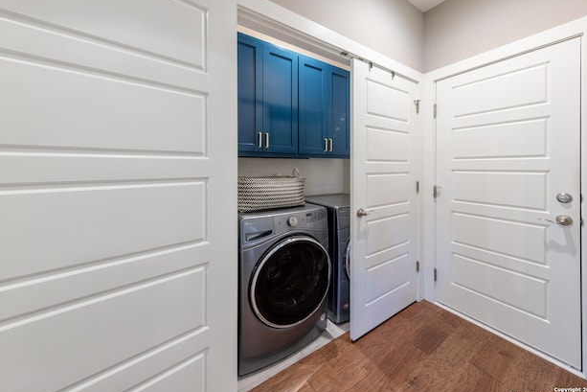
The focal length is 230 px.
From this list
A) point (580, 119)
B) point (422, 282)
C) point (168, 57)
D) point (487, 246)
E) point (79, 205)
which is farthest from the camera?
point (422, 282)

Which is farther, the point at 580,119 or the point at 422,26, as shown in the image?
the point at 422,26

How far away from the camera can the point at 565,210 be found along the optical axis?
4.88ft

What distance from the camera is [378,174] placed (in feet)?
5.98

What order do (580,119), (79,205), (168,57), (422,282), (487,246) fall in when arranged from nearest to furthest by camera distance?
(79,205) < (168,57) < (580,119) < (487,246) < (422,282)

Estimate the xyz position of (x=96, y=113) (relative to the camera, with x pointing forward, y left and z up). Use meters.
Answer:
(0.81, 0.69, 0.29)

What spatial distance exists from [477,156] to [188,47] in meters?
2.13

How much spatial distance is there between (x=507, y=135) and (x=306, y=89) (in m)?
1.53

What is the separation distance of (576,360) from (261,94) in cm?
266

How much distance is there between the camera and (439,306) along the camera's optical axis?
2171 mm

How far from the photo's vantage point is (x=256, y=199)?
1549 mm

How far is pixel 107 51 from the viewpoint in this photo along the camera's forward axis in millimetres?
817

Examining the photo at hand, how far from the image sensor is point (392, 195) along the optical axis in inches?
76.2

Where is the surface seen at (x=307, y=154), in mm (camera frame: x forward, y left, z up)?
(2029, -125, 359)

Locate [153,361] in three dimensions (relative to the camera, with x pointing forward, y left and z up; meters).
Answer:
(0.96, 0.58, -0.68)

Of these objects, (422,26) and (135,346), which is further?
(422,26)

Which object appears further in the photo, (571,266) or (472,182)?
(472,182)

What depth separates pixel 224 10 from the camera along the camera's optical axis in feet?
3.52

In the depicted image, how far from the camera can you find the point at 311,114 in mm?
2020

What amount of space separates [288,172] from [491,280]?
6.23 ft

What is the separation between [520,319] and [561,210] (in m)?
0.82

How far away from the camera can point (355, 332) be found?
68.3 inches

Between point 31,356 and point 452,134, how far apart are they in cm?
272
